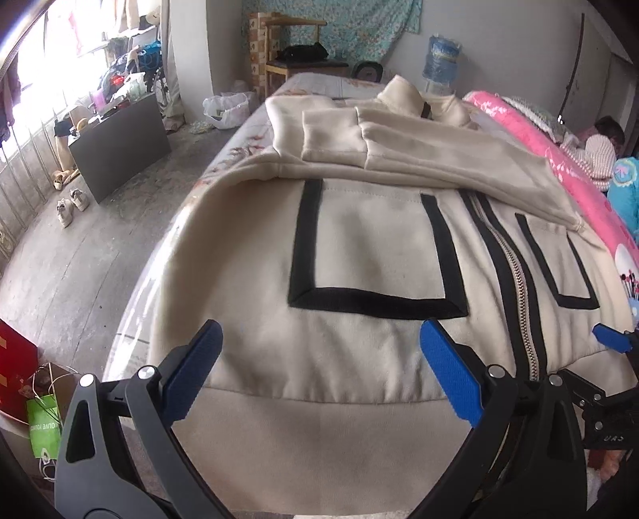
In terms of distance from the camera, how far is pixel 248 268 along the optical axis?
6.05 inches

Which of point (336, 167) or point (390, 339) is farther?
point (336, 167)

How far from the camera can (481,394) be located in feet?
0.185

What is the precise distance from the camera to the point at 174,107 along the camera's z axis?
130.3 centimetres

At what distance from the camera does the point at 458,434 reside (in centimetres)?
9.8

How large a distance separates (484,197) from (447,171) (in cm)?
5.8

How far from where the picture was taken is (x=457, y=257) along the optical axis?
0.535 ft

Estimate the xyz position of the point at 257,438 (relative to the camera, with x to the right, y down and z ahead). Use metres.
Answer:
(-0.031, 0.091, 0.093)

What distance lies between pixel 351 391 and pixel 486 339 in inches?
3.62

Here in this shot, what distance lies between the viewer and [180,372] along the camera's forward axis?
6.9cm

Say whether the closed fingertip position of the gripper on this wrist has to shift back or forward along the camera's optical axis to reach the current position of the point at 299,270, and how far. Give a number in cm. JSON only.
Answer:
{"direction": "forward", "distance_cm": 2.5}

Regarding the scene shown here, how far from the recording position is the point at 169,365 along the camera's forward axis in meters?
0.070

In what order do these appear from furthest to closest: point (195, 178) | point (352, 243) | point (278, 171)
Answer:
point (195, 178) > point (278, 171) > point (352, 243)

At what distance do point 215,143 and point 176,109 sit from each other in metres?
0.600

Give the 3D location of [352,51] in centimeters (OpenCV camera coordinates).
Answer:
(24.8, -159.0, 142.1)

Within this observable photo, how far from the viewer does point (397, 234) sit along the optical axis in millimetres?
180

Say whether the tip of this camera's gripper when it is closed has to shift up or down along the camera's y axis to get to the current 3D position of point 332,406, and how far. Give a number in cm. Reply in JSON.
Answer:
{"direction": "down", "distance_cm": 4.1}

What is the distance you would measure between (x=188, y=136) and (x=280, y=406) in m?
1.693

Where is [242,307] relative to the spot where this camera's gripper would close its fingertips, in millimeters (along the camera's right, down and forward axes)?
(-46, -4, 6)

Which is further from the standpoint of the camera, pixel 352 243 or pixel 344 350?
pixel 352 243

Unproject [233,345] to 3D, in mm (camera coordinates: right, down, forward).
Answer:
(-48, 49, 121)

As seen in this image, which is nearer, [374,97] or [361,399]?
[361,399]

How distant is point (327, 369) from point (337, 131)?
0.240 metres

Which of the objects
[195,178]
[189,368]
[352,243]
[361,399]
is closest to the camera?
[189,368]

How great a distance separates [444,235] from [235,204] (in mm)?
168

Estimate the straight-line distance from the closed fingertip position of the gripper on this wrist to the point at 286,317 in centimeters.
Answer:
1.9

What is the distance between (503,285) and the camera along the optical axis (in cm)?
14.4
